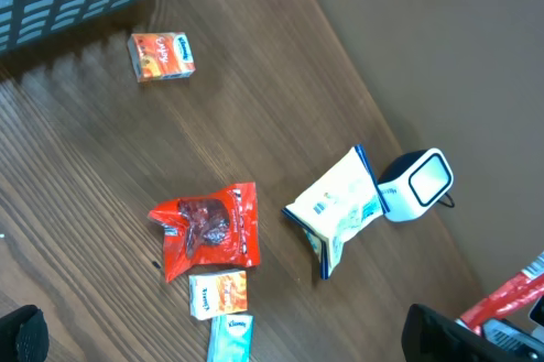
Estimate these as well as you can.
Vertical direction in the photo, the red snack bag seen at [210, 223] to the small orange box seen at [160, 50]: up.
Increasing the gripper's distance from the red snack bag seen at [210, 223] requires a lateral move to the right.
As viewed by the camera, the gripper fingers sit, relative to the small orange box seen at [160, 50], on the right.
